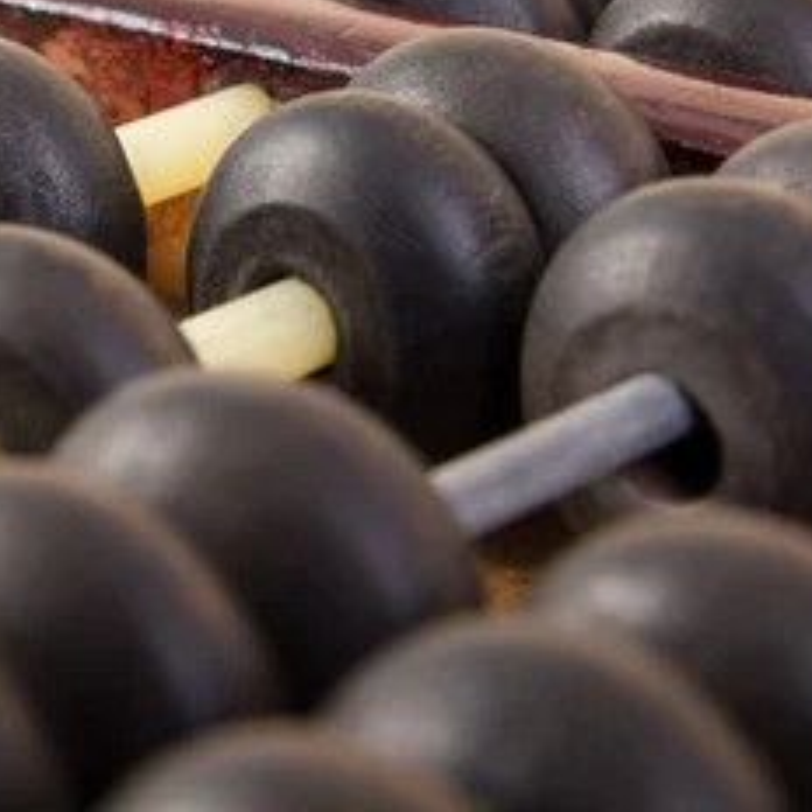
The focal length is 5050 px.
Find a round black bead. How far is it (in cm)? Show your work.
Pixel: (288, 530)
Edge pixels: (110, 397), (467, 610)
Span in the image = √((467 − 110)² + (610 − 397)²) = 416 px
Actual span ≈ 1.7 cm
Distance = focal length × actual span / span in the image = 5050 × 1.7 / 416 = 20.6 cm
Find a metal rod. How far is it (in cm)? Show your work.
Pixel: (565, 453)
Edge pixels: (449, 505), (684, 397)
Span in the image = √((684 − 449)² + (505 − 397)²) = 259 px
Actual span ≈ 1.2 cm
Distance = focal length × actual span / span in the image = 5050 × 1.2 / 259 = 23.4 cm
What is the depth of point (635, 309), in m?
0.233
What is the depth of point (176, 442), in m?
0.214
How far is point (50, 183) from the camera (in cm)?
26.0
